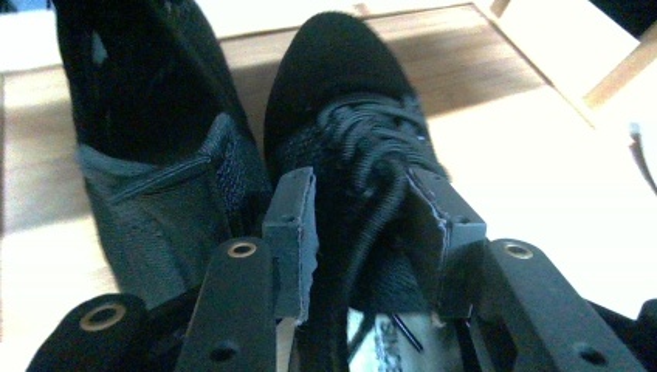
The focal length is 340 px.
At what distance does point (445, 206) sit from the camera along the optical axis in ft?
0.27

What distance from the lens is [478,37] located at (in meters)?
0.33

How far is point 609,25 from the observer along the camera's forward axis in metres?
0.39

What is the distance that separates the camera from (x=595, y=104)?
0.966ft

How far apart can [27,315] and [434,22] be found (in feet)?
1.26

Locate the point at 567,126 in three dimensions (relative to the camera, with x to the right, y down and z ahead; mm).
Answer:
(206, -52, 288)

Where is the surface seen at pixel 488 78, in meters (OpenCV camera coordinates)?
(0.146, -0.099, 0.306)

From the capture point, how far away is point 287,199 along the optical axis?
0.284ft

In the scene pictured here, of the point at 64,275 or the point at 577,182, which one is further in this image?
the point at 577,182

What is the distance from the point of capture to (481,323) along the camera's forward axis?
0.07 meters

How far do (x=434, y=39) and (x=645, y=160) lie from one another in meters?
0.21

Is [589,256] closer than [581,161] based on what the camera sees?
Yes

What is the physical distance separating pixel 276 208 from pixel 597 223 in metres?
0.26

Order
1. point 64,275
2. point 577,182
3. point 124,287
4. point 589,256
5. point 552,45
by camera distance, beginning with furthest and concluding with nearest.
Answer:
point 552,45 → point 577,182 → point 589,256 → point 64,275 → point 124,287

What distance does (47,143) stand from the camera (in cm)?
21.4

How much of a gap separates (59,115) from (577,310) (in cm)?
29.0

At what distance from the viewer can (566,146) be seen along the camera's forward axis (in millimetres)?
276
